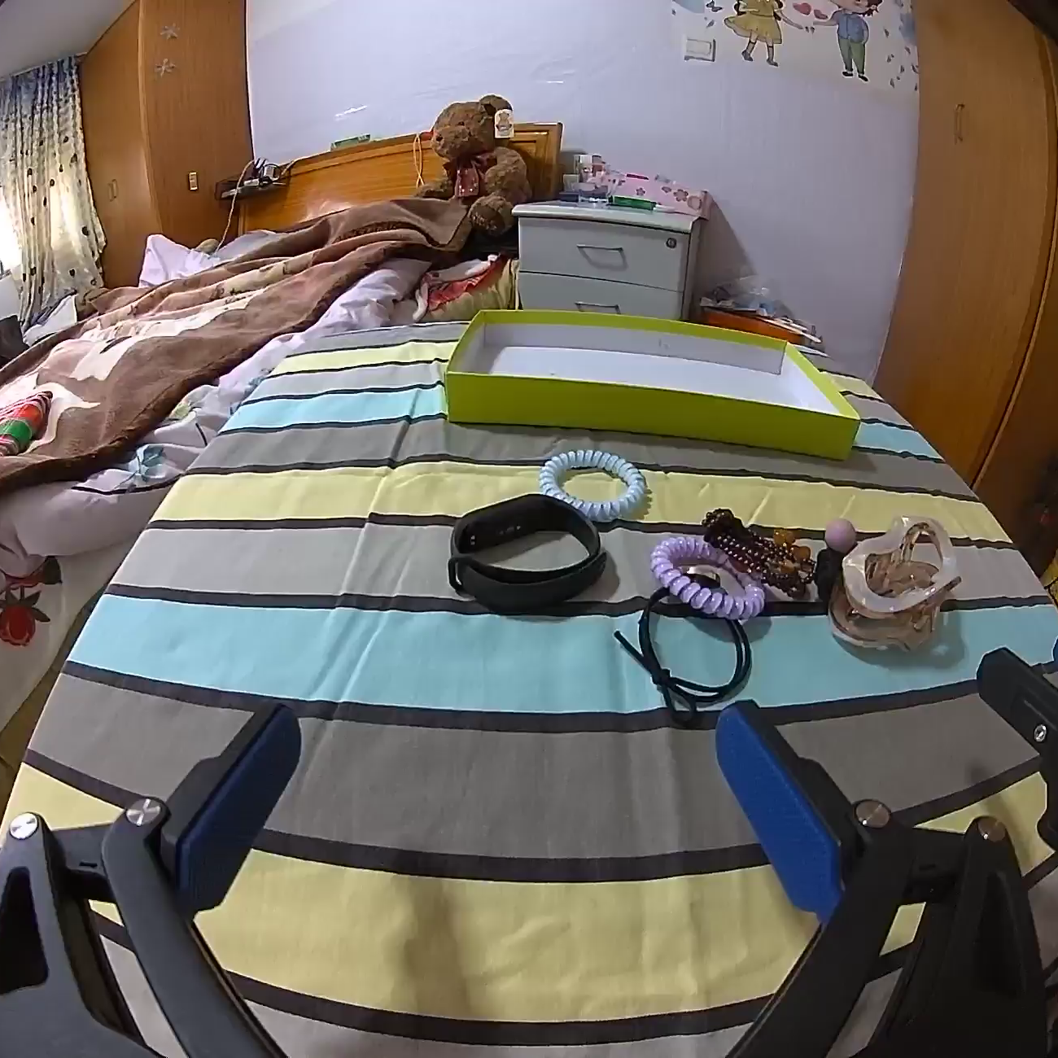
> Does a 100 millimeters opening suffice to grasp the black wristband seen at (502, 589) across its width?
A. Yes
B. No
A
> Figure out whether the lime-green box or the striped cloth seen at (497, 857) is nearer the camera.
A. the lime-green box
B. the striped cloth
B
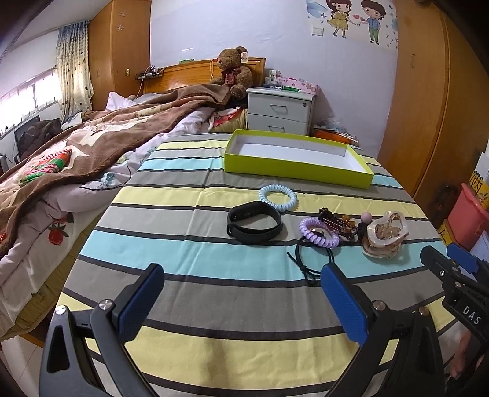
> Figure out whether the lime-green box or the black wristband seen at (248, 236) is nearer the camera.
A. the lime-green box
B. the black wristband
B
